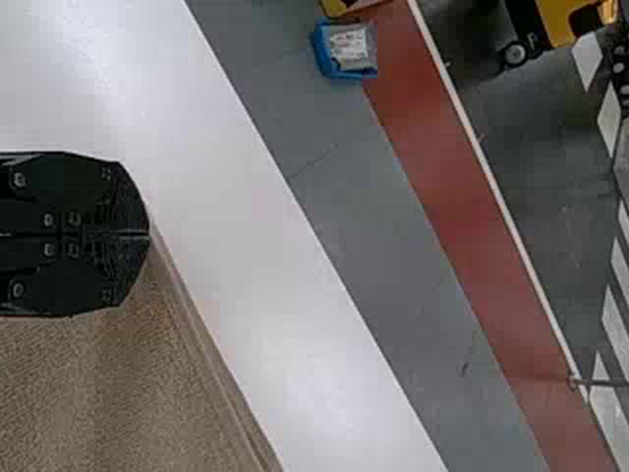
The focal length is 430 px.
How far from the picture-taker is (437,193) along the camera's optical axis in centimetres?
227.0

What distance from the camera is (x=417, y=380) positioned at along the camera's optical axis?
182.1 centimetres

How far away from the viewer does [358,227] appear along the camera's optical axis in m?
1.752

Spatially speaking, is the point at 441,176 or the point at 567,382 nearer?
the point at 441,176

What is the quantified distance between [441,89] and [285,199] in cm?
246.4

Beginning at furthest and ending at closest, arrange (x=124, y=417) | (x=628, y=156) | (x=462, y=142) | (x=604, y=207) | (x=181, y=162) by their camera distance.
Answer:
(x=628, y=156) → (x=604, y=207) → (x=462, y=142) → (x=181, y=162) → (x=124, y=417)

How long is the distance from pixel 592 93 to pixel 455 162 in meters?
4.587

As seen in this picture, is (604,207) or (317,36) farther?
(604,207)

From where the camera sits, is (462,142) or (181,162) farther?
(462,142)

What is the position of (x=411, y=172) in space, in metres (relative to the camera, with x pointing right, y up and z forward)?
(0.477, 0.316, 2.131)

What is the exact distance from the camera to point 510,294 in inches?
104.59

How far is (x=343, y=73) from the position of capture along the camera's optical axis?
179.1cm

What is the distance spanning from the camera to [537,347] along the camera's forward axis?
9.178ft

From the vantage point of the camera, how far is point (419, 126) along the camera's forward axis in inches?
89.69

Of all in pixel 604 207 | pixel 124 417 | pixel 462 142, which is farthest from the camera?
pixel 604 207

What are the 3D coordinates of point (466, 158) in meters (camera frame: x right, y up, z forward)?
(0.916, 0.470, 2.619)

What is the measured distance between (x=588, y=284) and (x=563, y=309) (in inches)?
32.08

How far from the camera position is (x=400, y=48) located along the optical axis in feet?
7.563

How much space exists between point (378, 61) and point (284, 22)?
62.4cm

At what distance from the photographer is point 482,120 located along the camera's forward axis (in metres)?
2.928

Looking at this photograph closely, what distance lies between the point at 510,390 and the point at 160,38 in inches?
102.69

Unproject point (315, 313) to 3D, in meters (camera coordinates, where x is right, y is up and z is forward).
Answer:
(0.000, -0.070, 0.385)
